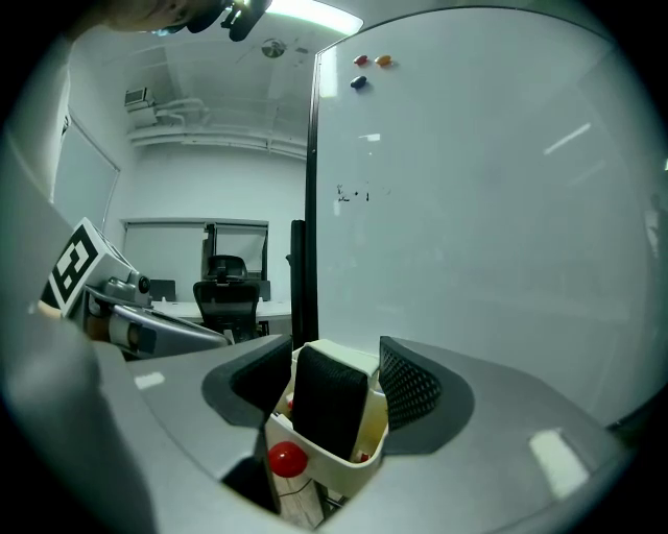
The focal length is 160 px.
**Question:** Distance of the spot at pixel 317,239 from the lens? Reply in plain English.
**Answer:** Approximately 21 centimeters.

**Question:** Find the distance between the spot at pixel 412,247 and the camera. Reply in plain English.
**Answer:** The spot at pixel 412,247 sits about 14 centimeters away.

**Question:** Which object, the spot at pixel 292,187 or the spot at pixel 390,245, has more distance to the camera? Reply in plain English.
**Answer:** That would be the spot at pixel 292,187.

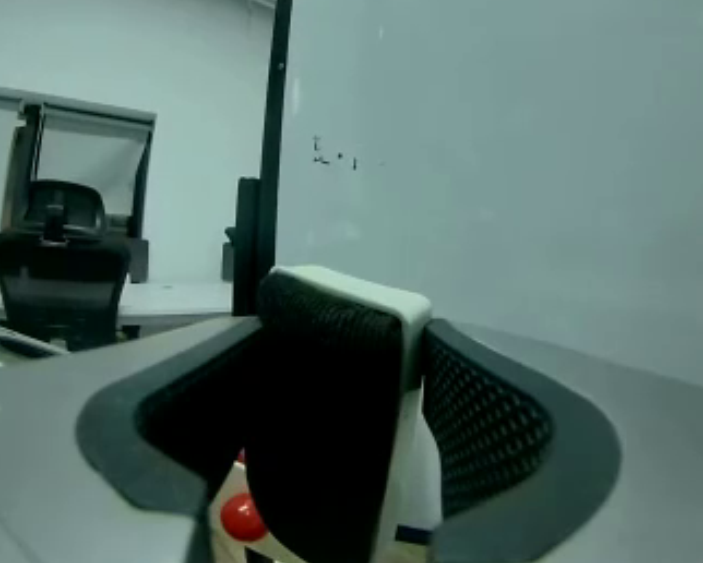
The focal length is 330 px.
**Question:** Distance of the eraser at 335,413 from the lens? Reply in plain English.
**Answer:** Approximately 11 centimeters.

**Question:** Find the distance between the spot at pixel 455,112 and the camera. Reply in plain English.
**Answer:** The spot at pixel 455,112 sits about 22 centimeters away.

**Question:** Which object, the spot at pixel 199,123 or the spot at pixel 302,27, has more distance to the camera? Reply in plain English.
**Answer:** That would be the spot at pixel 199,123.

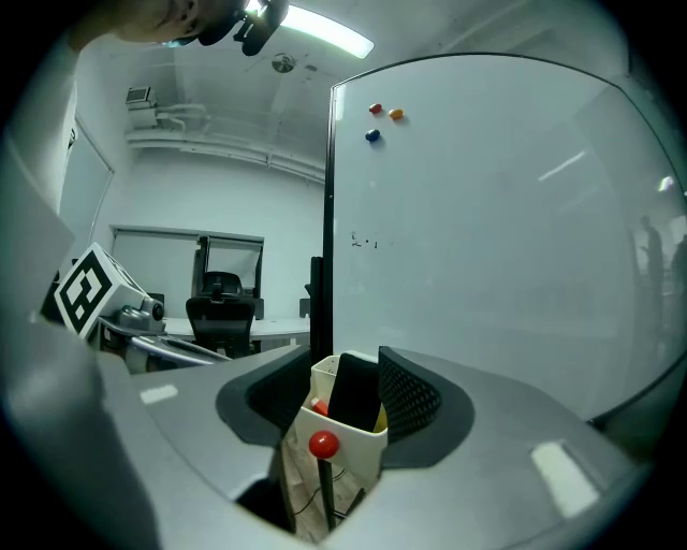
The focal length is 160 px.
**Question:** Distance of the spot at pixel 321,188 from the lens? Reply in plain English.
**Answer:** Approximately 241 centimeters.

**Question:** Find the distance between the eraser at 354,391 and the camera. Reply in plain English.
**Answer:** The eraser at 354,391 sits about 14 centimeters away.

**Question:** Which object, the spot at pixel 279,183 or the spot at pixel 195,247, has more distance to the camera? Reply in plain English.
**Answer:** That would be the spot at pixel 279,183.

